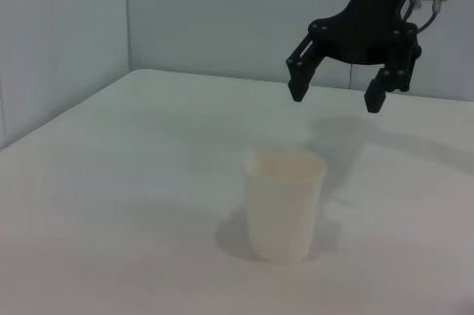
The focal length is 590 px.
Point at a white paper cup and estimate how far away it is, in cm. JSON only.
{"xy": [279, 205], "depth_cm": 47.3}
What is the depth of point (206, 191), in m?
0.619
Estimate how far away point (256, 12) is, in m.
0.962
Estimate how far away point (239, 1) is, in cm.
96.6
